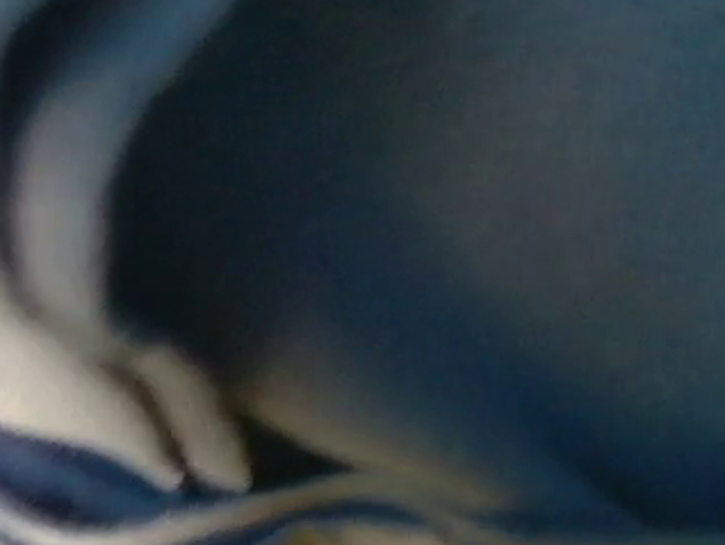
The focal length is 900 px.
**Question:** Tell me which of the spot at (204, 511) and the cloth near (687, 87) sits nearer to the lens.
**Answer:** the cloth near (687, 87)

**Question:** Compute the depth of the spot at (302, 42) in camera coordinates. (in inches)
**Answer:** 2.5 in

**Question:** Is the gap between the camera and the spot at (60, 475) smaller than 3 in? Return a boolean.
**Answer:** false

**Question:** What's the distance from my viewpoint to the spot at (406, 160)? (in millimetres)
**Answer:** 66 mm

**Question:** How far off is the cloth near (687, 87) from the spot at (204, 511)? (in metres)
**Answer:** 0.063 m

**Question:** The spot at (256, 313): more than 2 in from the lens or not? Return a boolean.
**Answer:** true

